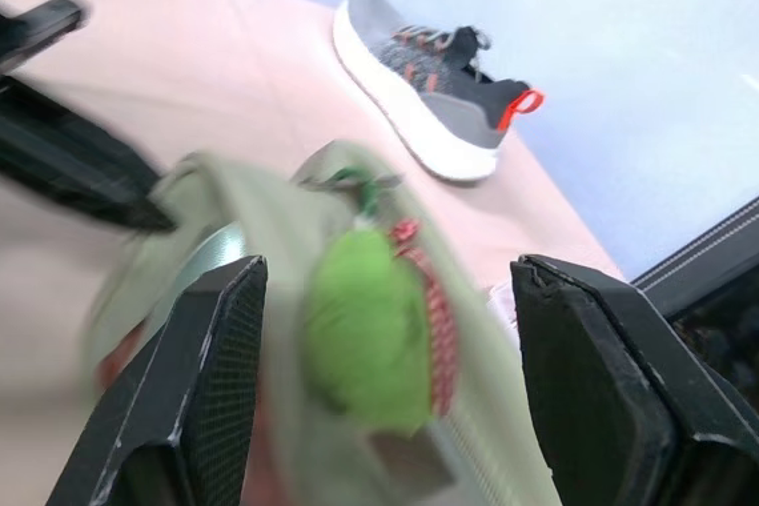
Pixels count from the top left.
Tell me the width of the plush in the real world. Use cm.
4.0
